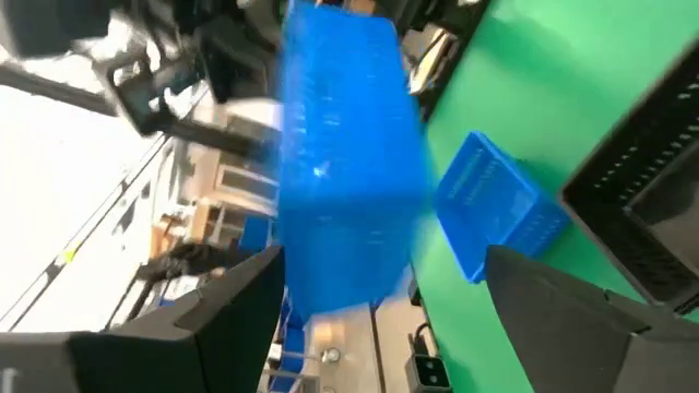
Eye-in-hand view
For this image, determine the depth of point column 138, row 61.
0.7 ft
Please report the distance between the lens and point column 387, row 318.
8.1 ft
Does point column 404, row 311 or point column 155, row 189 sit farther from the camera?
point column 155, row 189
Estimate the true distance between point column 34, row 213 and point column 404, row 311.
9.7 ft
